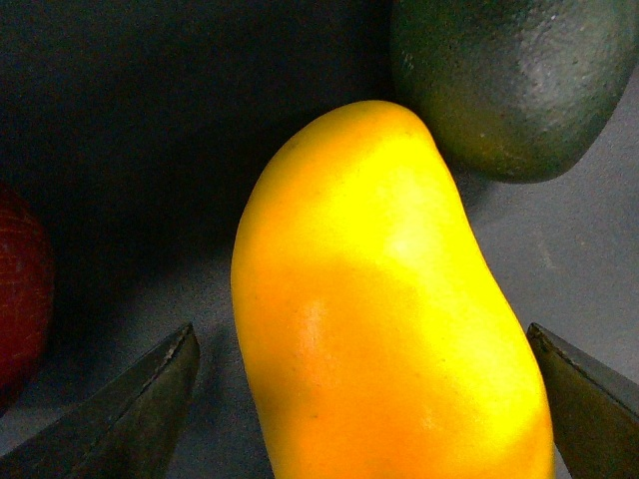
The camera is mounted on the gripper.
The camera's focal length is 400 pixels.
camera to the red fruit at (20, 289) longer than camera to point (293, 45)? (yes/no)
No
Find out if the yellow mango at (379, 319) is farther than 200 millimetres from the camera
(yes/no)
No
In this picture, how far from the camera is point (50, 262)? Roughly is fine.
103 millimetres
